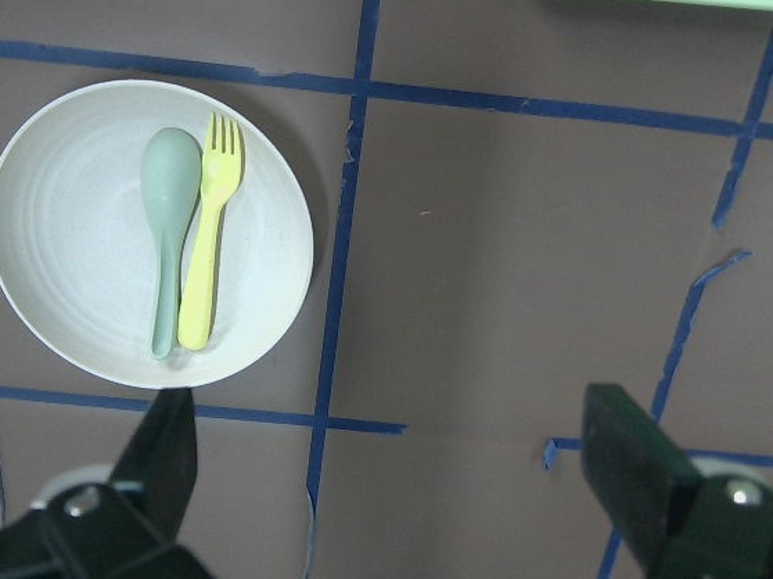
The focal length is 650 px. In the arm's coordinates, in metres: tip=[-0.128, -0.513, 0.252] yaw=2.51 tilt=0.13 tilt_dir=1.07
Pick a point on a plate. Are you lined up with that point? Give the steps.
Plate: pixel (67, 225)
Where the gripper would land: (360, 170)
Error right in the picture ≈ -0.187 m
Error up in the picture ≈ -0.032 m
Picture right, in the arm's axes = (cos(yaw), sin(yaw)) = (cos(2.51), sin(2.51)) = (-0.807, 0.590)
Picture up, in the arm's axes = (-sin(yaw), cos(yaw)) = (-0.590, -0.807)
Move = error right · picture right + error up · picture up = -0.187 · (-0.807, 0.590) + (-0.032) · (-0.590, -0.807) = (0.170, -0.085) m
Target = tip + move = (-0.128, -0.513) + (0.170, -0.085) = (0.042, -0.598) m
Length of the move = √(0.170² + (-0.085)²) = 0.190 m
Lined up (within 0.02 m)? 0.190 ≥ 0.02, so no
